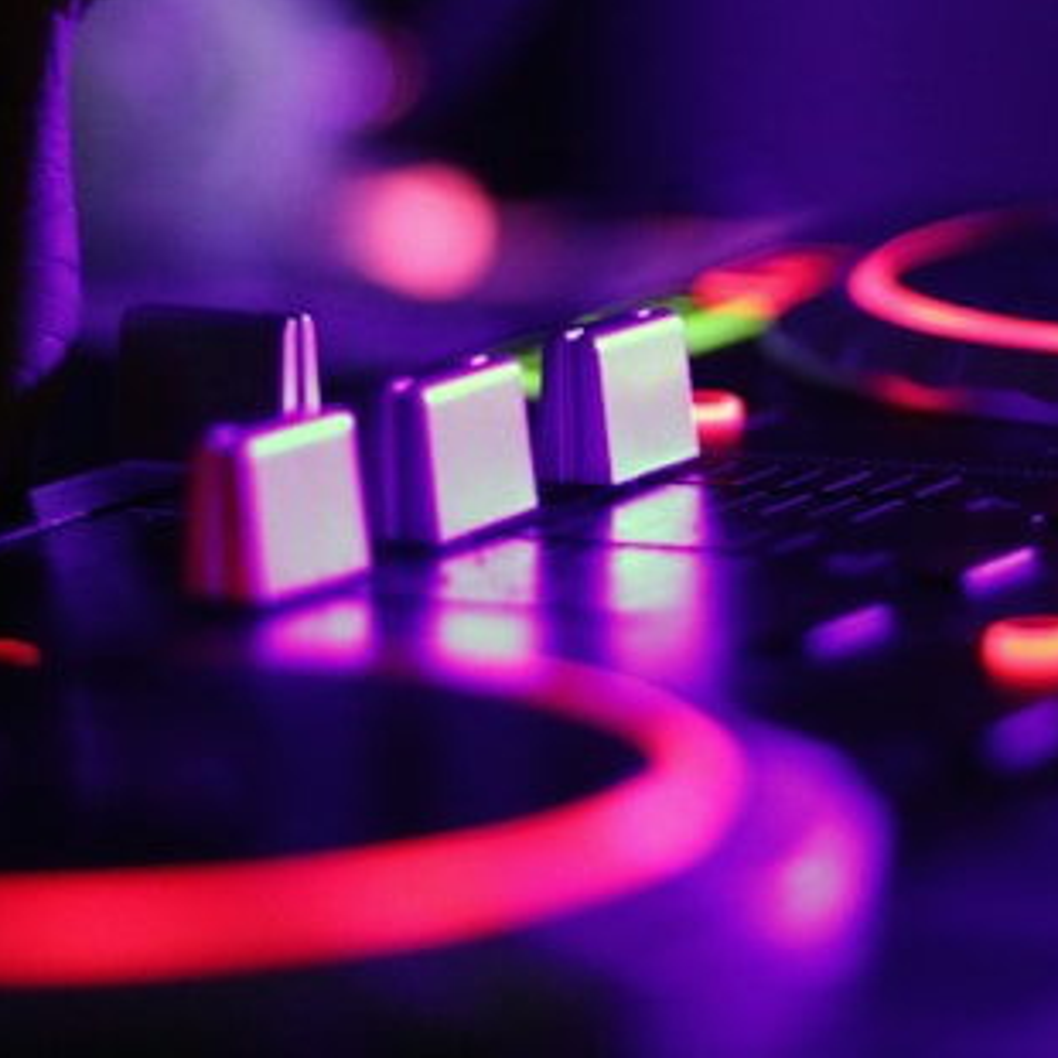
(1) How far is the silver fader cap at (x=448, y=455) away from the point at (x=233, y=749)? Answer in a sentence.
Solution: Going straight from the silver fader cap at (x=448, y=455) to the point at (x=233, y=749) covers 0.059 meters.
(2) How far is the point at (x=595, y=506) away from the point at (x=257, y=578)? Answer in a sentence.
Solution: Going straight from the point at (x=595, y=506) to the point at (x=257, y=578) covers 0.048 meters.
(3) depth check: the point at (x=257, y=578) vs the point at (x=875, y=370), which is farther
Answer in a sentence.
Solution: Measured from the camera, the farther of the point at (x=257, y=578) and the point at (x=875, y=370) is the point at (x=875, y=370).
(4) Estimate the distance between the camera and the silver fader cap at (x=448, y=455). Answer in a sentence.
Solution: In camera coordinates, the silver fader cap at (x=448, y=455) has a depth of 0.401 meters.
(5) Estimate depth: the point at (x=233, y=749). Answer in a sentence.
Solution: The estimated depth of the point at (x=233, y=749) from the camera is 0.346 meters.
